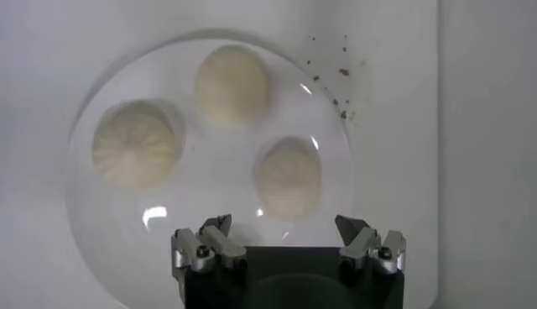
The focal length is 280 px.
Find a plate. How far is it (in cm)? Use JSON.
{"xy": [123, 221], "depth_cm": 29.8}
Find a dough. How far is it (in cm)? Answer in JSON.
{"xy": [232, 78], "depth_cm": 30.7}
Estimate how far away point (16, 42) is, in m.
0.274
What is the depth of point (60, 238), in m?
0.288
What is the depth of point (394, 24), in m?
0.368
